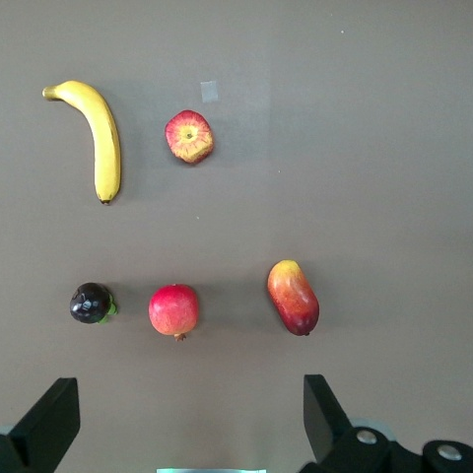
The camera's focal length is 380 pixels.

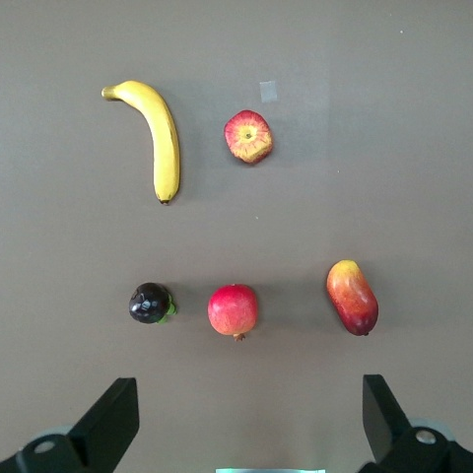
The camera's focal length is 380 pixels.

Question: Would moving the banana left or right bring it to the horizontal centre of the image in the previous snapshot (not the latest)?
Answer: Right

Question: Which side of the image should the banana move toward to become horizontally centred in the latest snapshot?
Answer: Right

